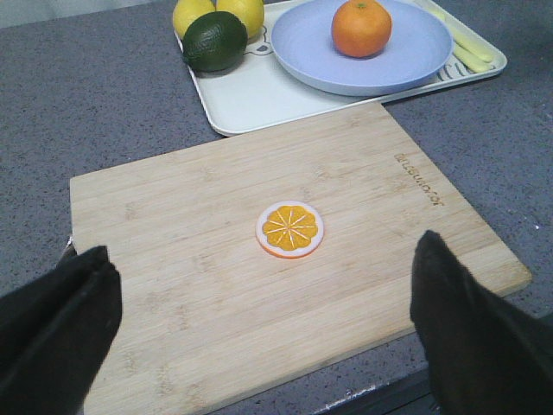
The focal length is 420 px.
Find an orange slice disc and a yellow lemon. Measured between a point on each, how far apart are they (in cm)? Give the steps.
Orange slice disc: at (289, 229), depth ~ 35.1 cm
Yellow lemon: at (254, 21), depth ~ 55.3 cm
Difference in the image plane ~ 25.4 cm
Depth difference = 55.3 - 35.1 = 20.2 cm
Straight-line distance = sqrt(difference in the image plane**2 + depth difference**2) = sqrt(25.4**2 + 20.2**2) = 32.5 cm
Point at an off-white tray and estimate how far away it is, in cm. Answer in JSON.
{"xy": [256, 95], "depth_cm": 50.3}
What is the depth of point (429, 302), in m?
0.095
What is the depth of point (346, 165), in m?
0.405
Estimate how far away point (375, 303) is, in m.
0.311
